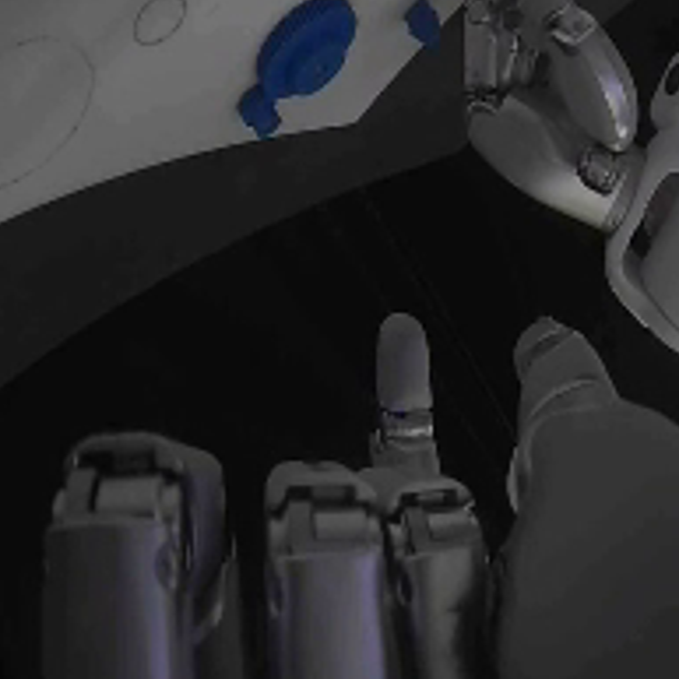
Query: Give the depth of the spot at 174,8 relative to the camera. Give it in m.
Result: 0.186 meters
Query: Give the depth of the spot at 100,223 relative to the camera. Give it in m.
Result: 0.280 meters
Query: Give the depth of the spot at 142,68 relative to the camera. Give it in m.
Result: 0.202 meters
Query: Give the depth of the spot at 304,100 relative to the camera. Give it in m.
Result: 0.332 meters
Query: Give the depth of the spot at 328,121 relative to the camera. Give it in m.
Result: 0.387 meters
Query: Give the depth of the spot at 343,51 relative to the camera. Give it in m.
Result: 0.268 meters
